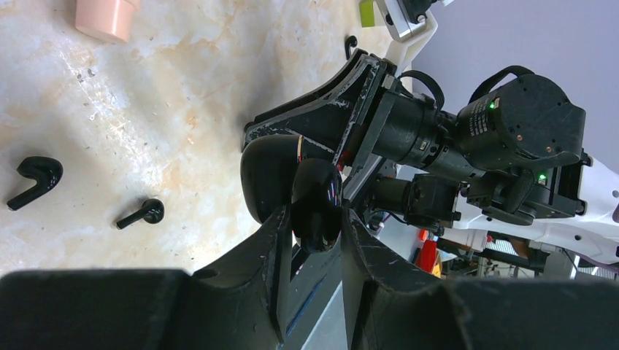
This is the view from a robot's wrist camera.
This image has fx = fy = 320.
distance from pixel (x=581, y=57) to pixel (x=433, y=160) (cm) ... 51.6
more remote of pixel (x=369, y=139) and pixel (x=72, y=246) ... pixel (x=369, y=139)
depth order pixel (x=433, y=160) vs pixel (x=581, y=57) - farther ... pixel (x=581, y=57)
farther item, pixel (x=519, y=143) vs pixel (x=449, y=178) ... pixel (x=449, y=178)
